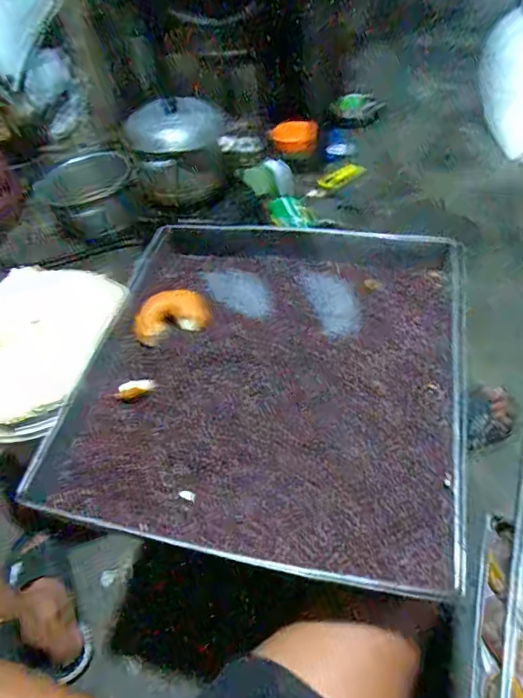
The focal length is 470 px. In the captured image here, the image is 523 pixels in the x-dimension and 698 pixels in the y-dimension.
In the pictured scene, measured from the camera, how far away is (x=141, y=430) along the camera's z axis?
0.588m

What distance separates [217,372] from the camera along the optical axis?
62.5 cm

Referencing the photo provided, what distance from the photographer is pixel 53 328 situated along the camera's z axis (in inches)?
33.89

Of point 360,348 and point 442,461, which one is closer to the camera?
point 442,461

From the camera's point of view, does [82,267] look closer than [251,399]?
No

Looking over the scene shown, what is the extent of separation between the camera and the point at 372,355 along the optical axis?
0.608 metres

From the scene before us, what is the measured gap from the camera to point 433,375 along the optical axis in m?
0.587

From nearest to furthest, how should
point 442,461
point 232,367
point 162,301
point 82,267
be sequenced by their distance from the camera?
point 442,461, point 232,367, point 162,301, point 82,267

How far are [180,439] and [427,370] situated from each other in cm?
32.0

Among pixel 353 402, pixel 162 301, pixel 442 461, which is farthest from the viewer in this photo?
pixel 162 301

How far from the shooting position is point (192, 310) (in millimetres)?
685

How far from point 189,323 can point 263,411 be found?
174 mm

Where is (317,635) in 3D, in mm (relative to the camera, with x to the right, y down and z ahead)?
(59, 300, 495)

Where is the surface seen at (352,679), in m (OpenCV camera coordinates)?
(0.093, 0.339, 0.485)

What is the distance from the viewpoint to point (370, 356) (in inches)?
23.86

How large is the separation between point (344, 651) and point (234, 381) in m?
0.323

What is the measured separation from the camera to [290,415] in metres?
0.578

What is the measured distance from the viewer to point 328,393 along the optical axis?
22.93 inches

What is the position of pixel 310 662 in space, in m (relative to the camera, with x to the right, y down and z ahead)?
(0.051, 0.327, 0.492)

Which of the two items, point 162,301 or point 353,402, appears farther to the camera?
point 162,301

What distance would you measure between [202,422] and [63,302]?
0.398 meters

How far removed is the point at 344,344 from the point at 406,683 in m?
0.372

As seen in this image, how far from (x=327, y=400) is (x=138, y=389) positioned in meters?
0.246
